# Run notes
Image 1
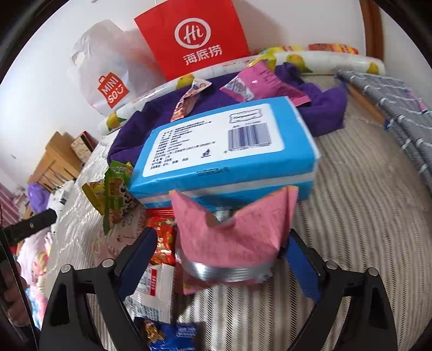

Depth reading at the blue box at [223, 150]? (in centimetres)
Depth: 11.5 cm.
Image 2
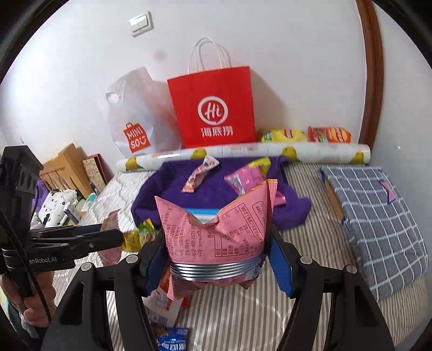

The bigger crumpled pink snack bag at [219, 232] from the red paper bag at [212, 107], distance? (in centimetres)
Close to 40.7 cm.
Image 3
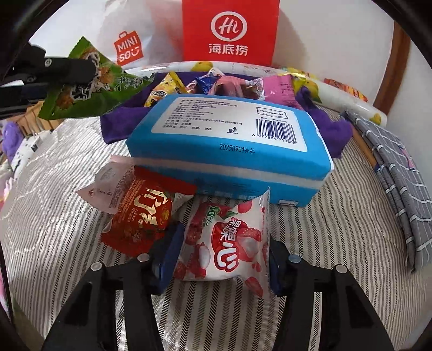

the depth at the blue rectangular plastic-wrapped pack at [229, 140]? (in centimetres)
Somewhere near 10.5 cm.
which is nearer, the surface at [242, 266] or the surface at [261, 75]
The surface at [242, 266] is closer.
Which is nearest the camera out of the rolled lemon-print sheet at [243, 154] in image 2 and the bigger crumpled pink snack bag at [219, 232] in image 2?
The bigger crumpled pink snack bag is nearer the lens.
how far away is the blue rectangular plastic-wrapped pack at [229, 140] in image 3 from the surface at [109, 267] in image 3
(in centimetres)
They're about 10.3 cm apart.
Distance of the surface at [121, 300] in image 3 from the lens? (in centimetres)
Looks like 8.4 cm.
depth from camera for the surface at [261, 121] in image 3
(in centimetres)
Approximately 12.0 cm.
